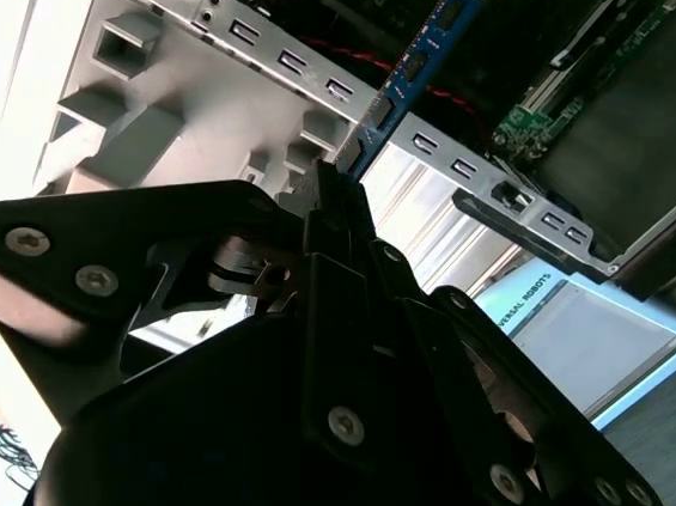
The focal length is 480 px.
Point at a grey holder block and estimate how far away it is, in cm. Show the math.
Position in the image: (128, 35)
Opposite edges: (100, 31), (151, 52)
Apparent size = √((151 - 100)² + (52 - 31)²) = 55 px
True size ≈ 3.7 cm
Distance = focal length × true size / apparent size = 480 × 3.7 / 55 = 32.3 cm
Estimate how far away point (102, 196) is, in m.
0.10
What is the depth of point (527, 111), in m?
0.35
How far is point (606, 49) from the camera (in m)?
0.33
